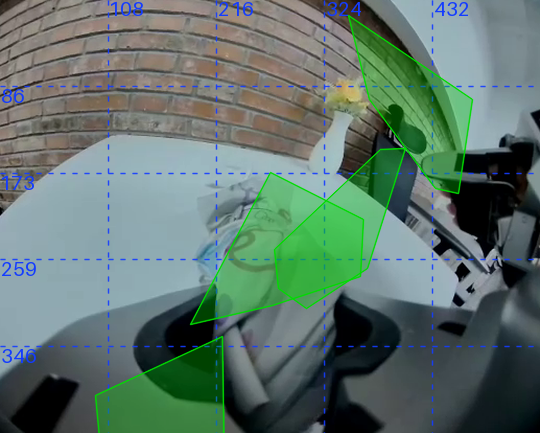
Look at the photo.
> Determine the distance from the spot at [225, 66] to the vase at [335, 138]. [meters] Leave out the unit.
0.386
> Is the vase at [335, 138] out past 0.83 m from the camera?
No
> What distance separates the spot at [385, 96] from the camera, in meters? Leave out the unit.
0.521
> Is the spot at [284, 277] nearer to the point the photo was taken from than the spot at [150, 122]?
Yes
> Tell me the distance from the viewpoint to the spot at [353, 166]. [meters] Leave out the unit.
0.718
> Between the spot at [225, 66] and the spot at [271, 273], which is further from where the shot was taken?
spot at [225, 66]
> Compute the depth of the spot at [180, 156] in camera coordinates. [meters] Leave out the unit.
0.318
